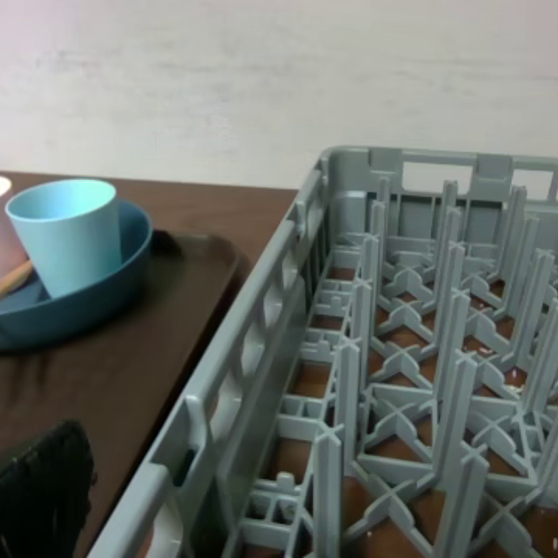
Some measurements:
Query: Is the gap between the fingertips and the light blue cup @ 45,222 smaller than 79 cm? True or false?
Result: True.
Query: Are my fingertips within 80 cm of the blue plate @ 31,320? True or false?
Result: True.
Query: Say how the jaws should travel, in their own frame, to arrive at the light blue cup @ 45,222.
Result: Left by 19.6 cm, down by 3.9 cm, forward by 25.8 cm.
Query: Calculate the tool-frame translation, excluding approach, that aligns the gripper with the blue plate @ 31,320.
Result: Left by 19.8 cm, down by 9.4 cm.
